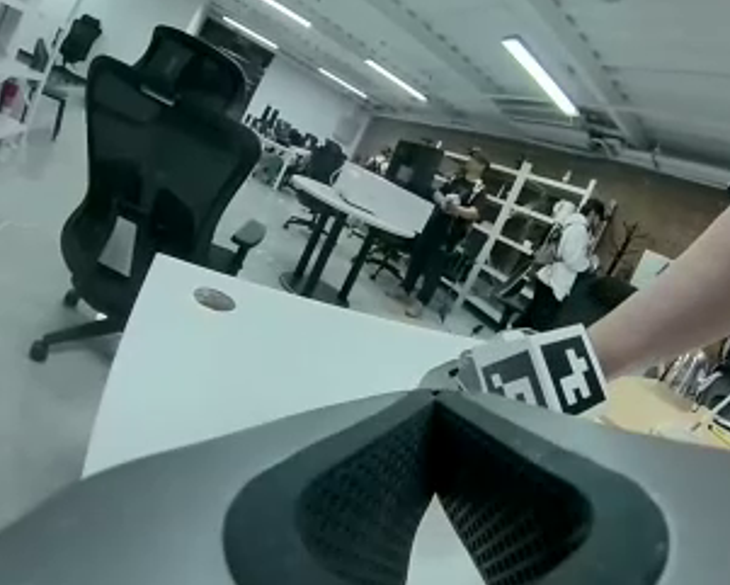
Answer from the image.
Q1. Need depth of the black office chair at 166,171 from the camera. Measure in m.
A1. It's about 0.854m away.

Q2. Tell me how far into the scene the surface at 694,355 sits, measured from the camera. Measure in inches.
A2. 39.8in.

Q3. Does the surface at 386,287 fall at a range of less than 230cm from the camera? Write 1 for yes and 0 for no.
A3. 0

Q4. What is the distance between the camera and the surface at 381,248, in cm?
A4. The surface at 381,248 sits about 432.6cm away.

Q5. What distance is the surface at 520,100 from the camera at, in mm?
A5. 4017mm from the camera.

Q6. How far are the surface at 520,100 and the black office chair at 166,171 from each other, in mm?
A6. They're about 4576mm apart.

